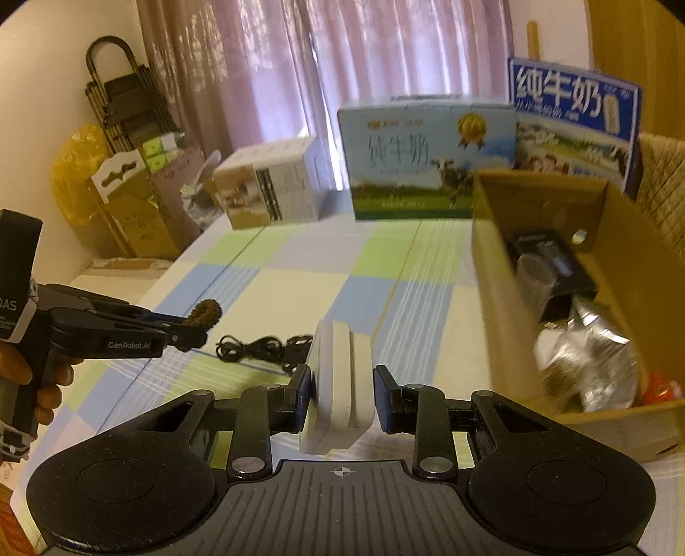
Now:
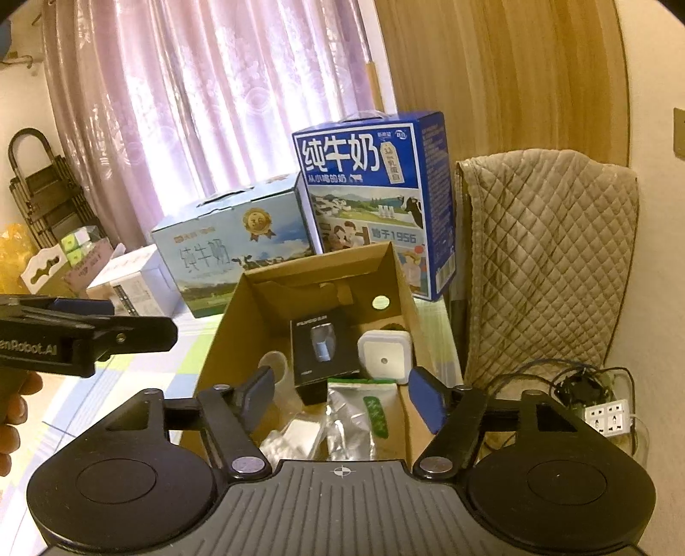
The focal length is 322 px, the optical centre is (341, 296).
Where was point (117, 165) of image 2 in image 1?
[212, 77]
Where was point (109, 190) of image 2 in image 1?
[200, 101]
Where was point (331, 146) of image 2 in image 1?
[552, 81]
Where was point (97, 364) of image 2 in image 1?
[214, 261]
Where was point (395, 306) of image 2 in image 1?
[589, 243]
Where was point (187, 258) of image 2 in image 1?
[376, 148]
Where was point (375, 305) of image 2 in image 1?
[574, 237]
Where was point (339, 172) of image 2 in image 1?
[555, 106]
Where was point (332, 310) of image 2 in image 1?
[546, 232]
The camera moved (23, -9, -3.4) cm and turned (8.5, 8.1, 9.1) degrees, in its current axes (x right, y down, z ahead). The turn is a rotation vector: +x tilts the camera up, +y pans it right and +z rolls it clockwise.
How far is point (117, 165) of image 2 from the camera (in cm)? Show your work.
Match in image 1: (212, 77)
Lens distortion: too large to triangulate
Depth ≈ 134.6 cm
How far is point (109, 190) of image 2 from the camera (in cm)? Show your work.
Match in image 1: (200, 101)
Lens distortion: too large to triangulate
Depth ≈ 143.9 cm
